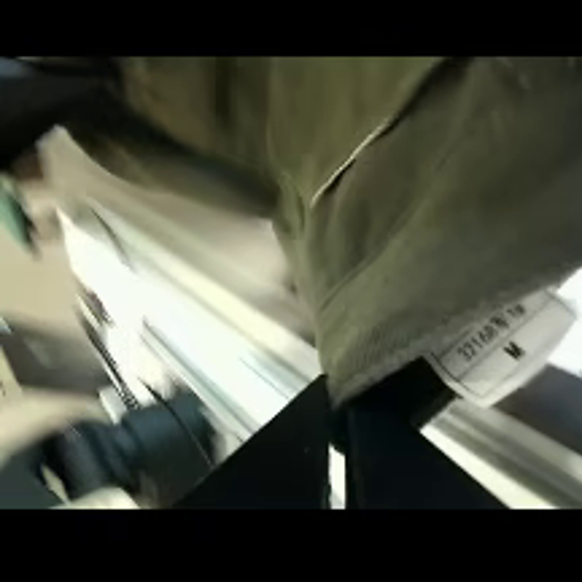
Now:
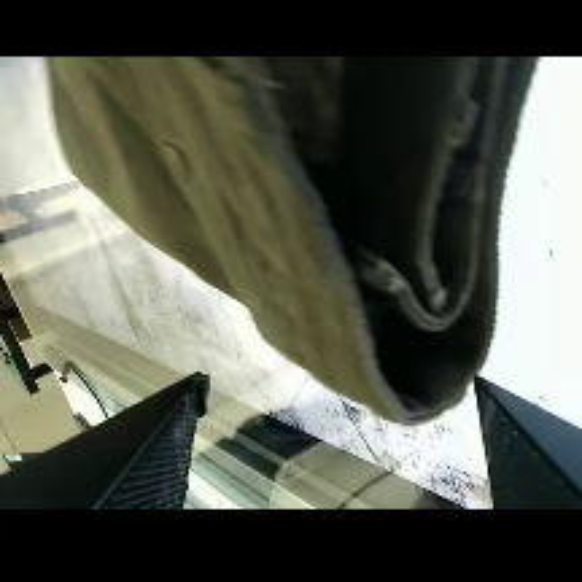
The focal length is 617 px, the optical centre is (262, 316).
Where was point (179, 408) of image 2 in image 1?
on the gripper
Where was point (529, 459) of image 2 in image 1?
on the gripper
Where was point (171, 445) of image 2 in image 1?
on the gripper
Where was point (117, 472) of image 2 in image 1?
on the gripper
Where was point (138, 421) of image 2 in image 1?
on the gripper
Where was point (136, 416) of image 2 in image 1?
on the gripper
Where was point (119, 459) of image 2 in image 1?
on the gripper
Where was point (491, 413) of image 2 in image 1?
on the gripper
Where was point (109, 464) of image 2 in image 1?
on the gripper
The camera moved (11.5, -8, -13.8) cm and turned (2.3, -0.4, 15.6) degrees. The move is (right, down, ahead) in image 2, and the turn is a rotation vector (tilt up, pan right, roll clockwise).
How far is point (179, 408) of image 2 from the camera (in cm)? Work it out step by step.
Same point in image 1: it moves with the camera, so can't triangulate
Estimated depth ≈ 14.3 cm
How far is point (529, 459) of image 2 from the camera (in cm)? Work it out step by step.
Same point in image 1: it moves with the camera, so can't triangulate
Estimated depth ≈ 12.8 cm
